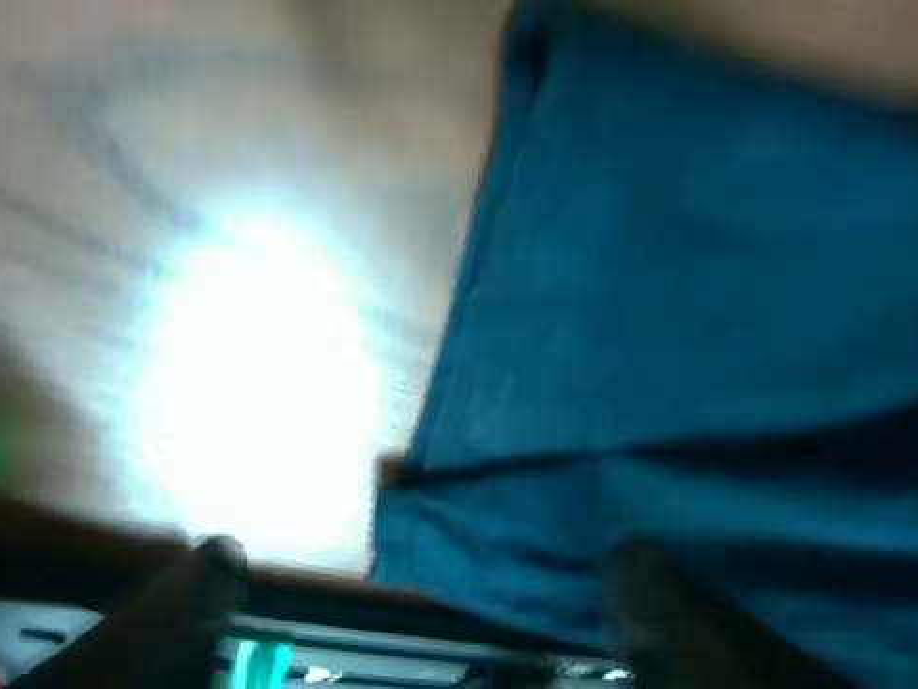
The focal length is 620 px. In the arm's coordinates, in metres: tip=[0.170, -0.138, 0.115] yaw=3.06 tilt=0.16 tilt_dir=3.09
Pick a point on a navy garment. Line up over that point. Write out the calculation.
Navy garment: at (731, 383)
Going straight down, the gripper lands at: (362, 284)
Error right in the picture ≈ 0.143 m
Error up in the picture ≈ -0.045 m
Picture right, in the arm's axes = (cos(yaw), sin(yaw)) = (cos(3.06), sin(3.06)) = (-0.997, 0.082)
Picture up, in the arm's axes = (-sin(yaw), cos(yaw)) = (-0.082, -0.997)
Move = error right · picture right + error up · picture up = 0.143 · (-0.997, 0.082) + (-0.045) · (-0.082, -0.997) = (-0.139, 0.057) m
New position = tip + move = (0.170, -0.138) + (-0.139, 0.057) = (0.031, -0.081) m
Distance to move = √((-0.139)² + 0.057²) = 0.150 m
Lined up before moving (within 0.02 m)? 0.150 ≥ 0.02, so no
